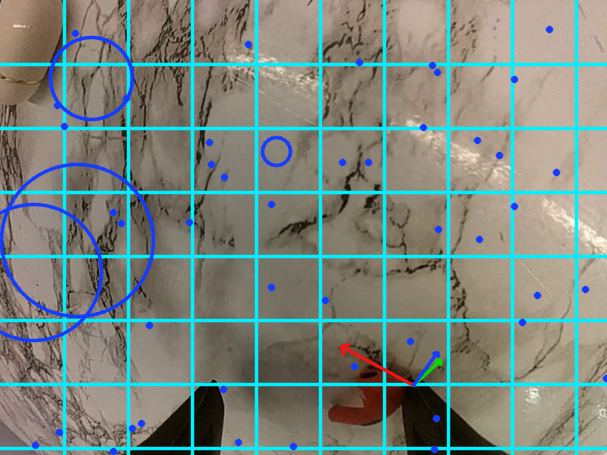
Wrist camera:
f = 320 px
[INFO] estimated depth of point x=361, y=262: 84 mm
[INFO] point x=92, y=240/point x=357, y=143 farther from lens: Point x=92, y=240
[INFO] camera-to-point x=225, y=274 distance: 93 mm
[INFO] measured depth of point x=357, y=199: 79 mm
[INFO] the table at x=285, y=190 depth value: 81 mm
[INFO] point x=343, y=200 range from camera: 79 mm
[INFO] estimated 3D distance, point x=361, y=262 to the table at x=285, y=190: 28 mm
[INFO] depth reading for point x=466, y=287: 82 mm
